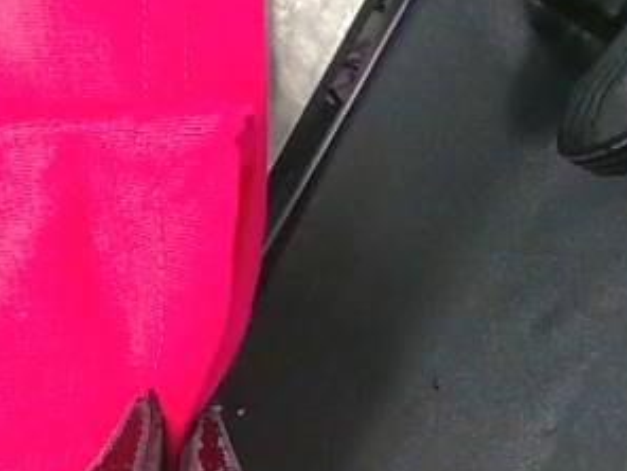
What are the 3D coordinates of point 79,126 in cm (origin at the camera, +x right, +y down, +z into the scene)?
(-4.1, -1.9, 14.3)

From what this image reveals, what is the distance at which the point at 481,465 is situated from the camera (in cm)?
15.6

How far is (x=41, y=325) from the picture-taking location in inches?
5.51

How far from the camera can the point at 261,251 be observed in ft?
0.486

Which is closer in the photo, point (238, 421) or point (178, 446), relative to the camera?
point (178, 446)

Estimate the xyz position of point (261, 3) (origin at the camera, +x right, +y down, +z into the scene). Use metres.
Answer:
(-0.010, -0.041, 0.151)

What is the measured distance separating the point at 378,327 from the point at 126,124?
0.058m

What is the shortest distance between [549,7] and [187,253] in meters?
0.080

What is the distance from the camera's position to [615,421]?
0.160m

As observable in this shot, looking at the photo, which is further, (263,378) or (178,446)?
(263,378)

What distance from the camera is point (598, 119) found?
0.156 m

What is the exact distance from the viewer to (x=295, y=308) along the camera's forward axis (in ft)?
0.499

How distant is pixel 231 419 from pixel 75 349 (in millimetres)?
31

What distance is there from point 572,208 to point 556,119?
0.055 ft

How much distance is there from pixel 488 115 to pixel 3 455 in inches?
4.23

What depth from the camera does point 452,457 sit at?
6.10 inches

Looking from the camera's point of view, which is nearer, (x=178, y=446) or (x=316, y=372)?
(x=178, y=446)

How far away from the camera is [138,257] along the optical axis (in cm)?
14.5

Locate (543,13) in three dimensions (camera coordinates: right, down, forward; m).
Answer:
(0.041, -0.040, 0.161)

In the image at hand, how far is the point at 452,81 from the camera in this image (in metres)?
0.158

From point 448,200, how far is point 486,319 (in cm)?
2.3
